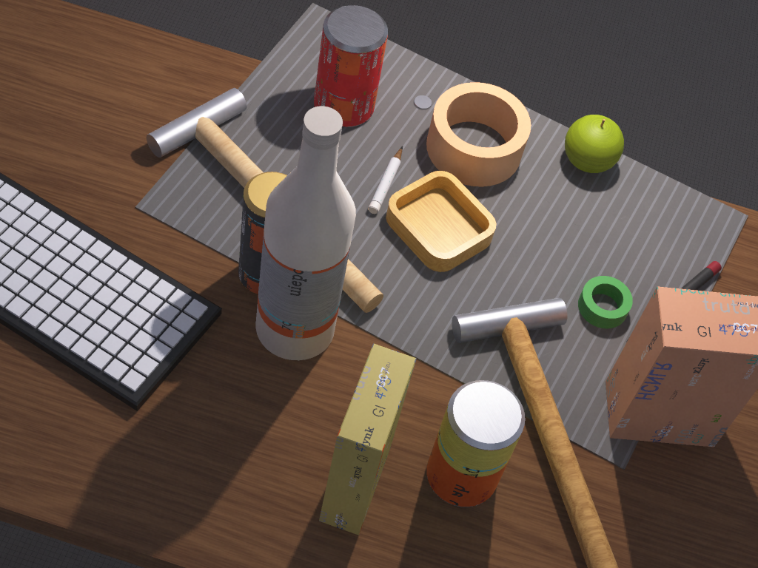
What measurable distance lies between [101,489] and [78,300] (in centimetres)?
18.8

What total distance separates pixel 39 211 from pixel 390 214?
34.6 centimetres

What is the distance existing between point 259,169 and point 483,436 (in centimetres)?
40.5

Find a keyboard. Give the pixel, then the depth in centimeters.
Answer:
(92, 299), 123.3 centimeters

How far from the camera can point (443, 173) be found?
135.6cm

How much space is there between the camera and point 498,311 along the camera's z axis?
4.153 ft

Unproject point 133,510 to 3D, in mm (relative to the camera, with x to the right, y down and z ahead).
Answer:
(-213, 197, 1136)

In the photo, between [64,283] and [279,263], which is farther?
[64,283]

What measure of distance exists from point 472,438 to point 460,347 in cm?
20.1

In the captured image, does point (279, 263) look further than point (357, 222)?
No

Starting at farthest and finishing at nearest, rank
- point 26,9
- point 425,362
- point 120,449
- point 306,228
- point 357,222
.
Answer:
point 26,9
point 357,222
point 425,362
point 120,449
point 306,228

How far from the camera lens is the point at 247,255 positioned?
1226 millimetres

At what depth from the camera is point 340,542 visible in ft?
3.751

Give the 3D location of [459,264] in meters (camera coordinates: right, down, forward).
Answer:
(0.081, -0.020, 1.323)

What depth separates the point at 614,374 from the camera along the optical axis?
1.239 meters

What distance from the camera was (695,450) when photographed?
1.239m

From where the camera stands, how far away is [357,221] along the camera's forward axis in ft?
4.387

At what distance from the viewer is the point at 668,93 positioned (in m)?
2.675
